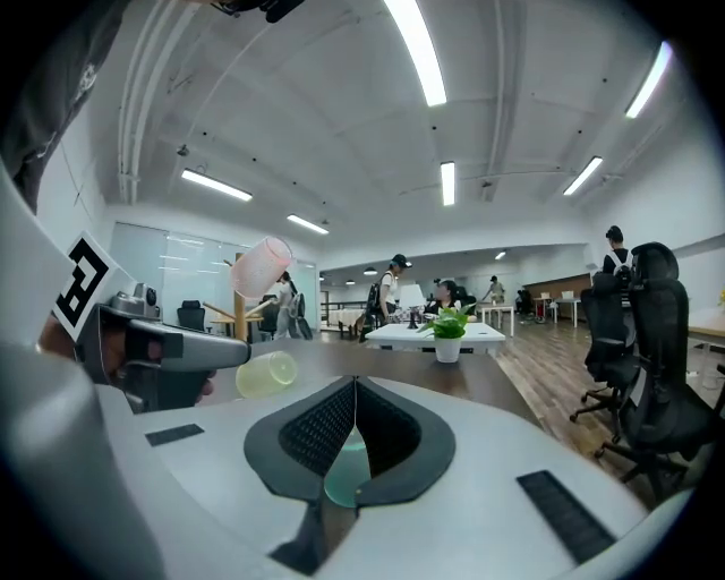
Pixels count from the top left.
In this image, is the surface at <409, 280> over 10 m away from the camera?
no

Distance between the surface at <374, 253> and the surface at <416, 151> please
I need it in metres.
2.85 m

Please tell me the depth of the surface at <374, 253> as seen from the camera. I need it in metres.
4.91 m

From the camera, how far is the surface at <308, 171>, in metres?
3.04 m

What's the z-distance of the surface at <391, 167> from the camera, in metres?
2.98 m

